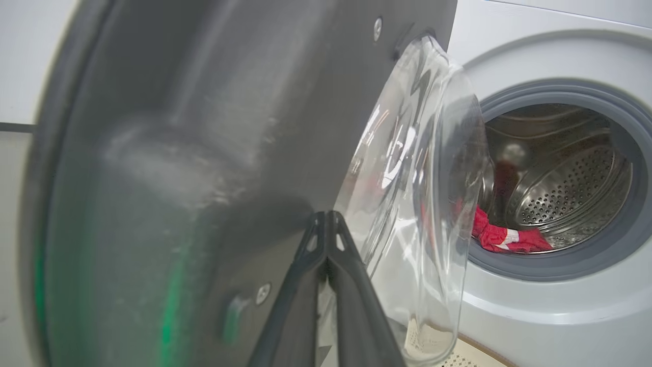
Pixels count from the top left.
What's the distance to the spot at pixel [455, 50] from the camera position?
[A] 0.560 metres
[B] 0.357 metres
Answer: B
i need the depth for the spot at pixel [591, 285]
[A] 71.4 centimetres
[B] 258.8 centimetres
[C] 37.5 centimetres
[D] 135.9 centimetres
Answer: C
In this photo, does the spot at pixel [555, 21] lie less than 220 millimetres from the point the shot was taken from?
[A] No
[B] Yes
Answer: A
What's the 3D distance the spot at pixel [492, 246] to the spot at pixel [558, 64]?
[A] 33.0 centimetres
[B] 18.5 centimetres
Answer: A
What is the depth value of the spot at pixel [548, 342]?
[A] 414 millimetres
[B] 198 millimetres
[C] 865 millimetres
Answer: A
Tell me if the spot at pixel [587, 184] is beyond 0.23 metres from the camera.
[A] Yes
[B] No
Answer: A
